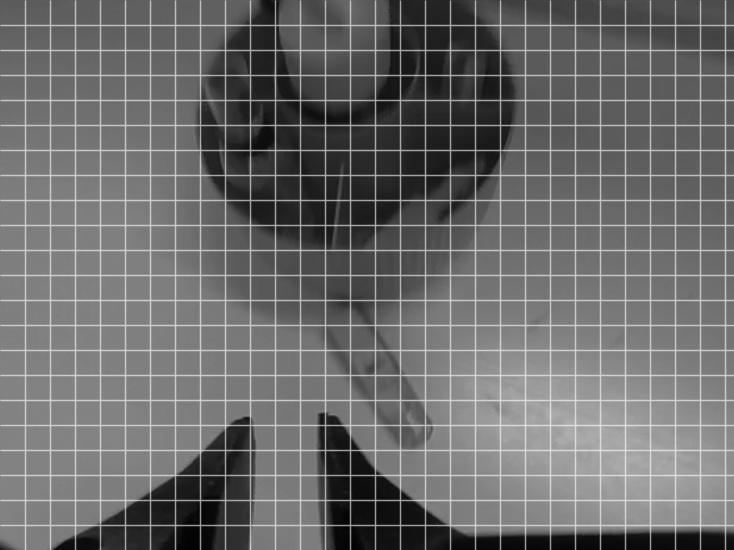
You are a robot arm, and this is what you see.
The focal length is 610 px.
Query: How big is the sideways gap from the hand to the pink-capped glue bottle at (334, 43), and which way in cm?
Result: Right by 1.6 cm
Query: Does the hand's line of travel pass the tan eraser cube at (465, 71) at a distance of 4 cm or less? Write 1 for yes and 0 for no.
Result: 0
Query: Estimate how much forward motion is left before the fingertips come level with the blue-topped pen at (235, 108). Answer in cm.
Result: Roughly 13.7 cm
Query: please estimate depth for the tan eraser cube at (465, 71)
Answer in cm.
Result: Roughly 28.3 cm
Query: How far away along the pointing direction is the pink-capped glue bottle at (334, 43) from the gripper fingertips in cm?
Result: Roughly 15.0 cm
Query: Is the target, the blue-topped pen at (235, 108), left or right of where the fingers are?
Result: Left
